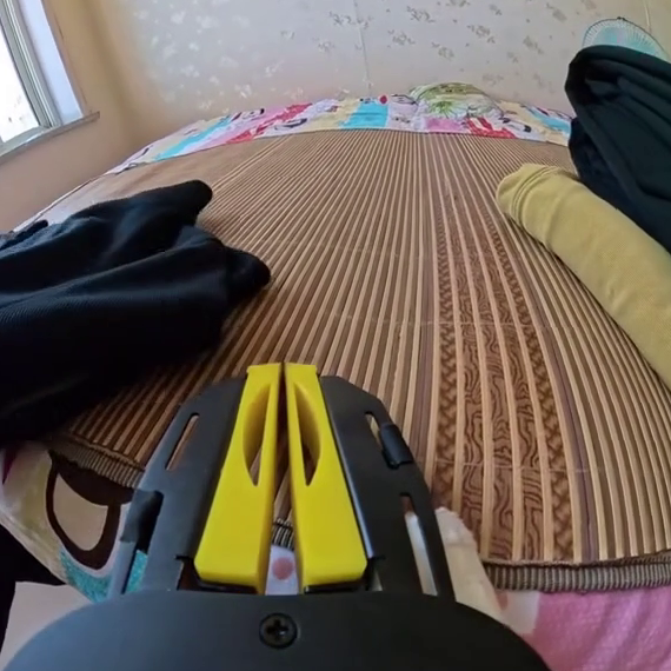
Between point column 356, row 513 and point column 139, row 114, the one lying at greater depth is point column 139, row 114.
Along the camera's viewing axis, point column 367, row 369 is 7.7 in out.
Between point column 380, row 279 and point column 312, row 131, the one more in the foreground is point column 380, row 279.
